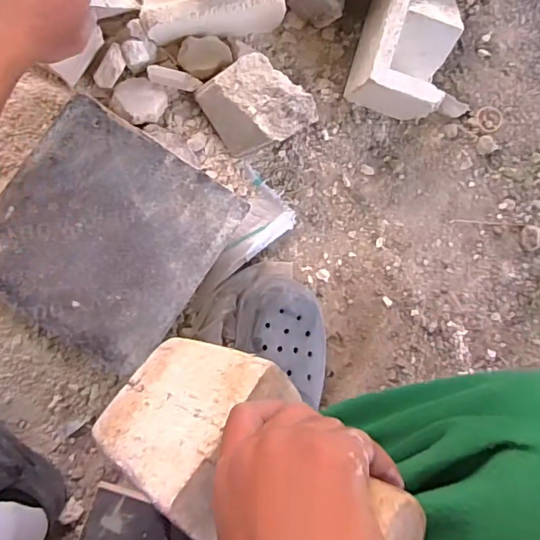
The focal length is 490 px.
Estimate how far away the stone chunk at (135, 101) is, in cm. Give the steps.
Edge pixels: (110, 100), (169, 100)
Actual size ≈ 7.5 cm
Size in the image = 169 - 110 = 59 px
Distance = focal length × actual size / size in the image = 490 × 7.5 / 59 = 62.3 cm
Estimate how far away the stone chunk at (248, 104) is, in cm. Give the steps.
Edge pixels: (226, 148), (310, 93)
Actual size ≈ 12.5 cm
Size in the image = √((310 - 226)² + (148 - 93)²) = 100 px
Distance = focal length × actual size / size in the image = 490 × 12.5 / 100 = 61.2 cm
